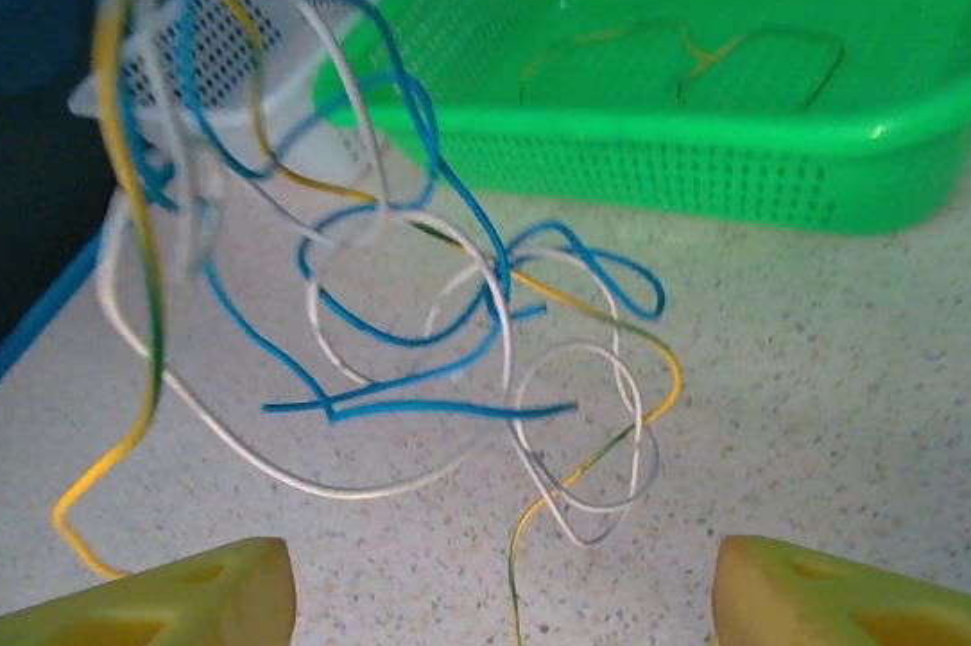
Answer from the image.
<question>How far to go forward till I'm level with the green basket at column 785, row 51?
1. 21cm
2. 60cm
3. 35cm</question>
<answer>3</answer>
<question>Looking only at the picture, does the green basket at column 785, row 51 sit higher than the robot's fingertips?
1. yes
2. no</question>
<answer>1</answer>
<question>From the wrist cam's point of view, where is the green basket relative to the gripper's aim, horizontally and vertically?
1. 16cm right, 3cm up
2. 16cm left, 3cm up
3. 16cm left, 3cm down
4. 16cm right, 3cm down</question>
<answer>1</answer>
